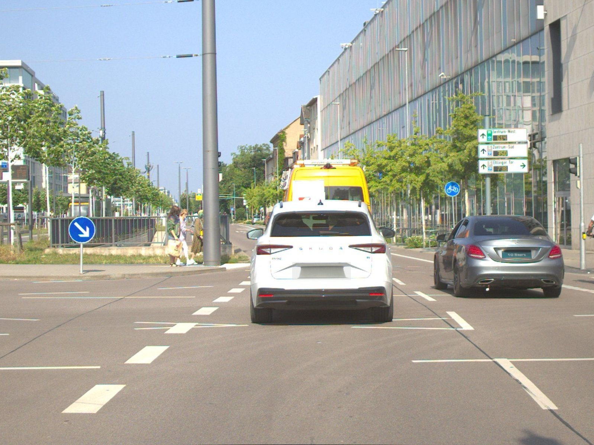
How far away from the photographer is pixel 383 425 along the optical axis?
889cm

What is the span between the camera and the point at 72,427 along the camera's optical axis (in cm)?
869

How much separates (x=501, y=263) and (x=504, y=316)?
3366mm

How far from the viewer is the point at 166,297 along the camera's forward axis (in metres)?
22.2

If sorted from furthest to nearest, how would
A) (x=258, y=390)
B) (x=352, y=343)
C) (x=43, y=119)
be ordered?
(x=43, y=119)
(x=352, y=343)
(x=258, y=390)

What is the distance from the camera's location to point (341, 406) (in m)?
9.60

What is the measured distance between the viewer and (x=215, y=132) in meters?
35.3

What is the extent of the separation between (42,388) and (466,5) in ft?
207

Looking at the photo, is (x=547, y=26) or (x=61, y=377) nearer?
(x=61, y=377)

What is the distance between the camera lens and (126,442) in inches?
322

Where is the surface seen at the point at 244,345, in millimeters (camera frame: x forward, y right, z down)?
(13744, -565, 1317)

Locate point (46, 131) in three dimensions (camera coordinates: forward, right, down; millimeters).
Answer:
(40954, -8077, -2917)

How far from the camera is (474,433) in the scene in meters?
8.50

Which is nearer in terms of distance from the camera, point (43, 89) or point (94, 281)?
point (94, 281)

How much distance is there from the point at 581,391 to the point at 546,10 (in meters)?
46.1

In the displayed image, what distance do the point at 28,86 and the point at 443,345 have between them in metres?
29.7

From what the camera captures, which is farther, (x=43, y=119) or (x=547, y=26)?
(x=547, y=26)

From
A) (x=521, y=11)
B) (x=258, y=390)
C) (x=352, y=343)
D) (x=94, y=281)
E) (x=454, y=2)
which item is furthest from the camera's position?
(x=454, y=2)

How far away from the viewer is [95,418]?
9.24 meters

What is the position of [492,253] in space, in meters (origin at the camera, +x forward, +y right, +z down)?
(20.56, 3.16, 0.50)

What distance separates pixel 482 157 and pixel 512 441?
141 feet

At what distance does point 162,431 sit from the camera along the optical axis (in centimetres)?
859

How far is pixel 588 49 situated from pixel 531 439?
1629 inches
